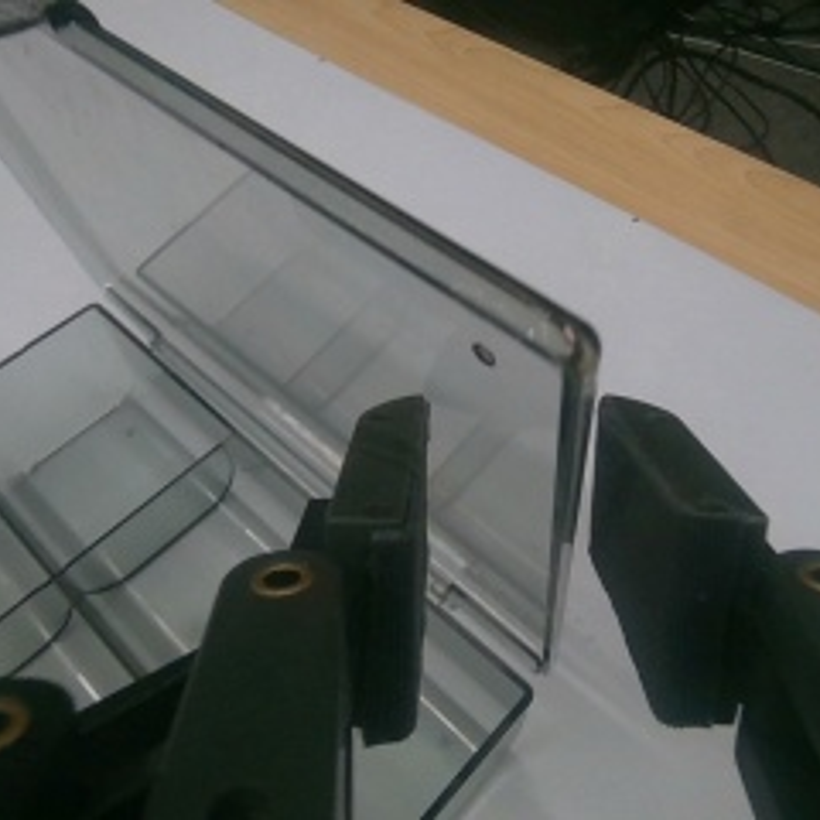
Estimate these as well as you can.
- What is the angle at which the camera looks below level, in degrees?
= 55
